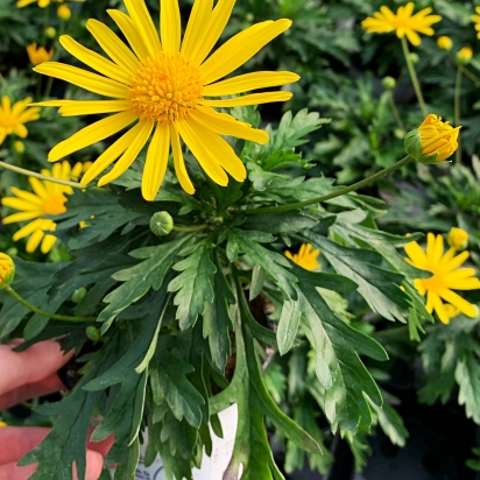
Please work out how wide the orange flower center at <166, 87> is. No need to be exact. Don't use digits.
Answer: Two centimetres.
How far back from the lens is the green flower stem at <331, 193>? No need to be exact. Don't use digits.
Answer: Twenty-four centimetres.
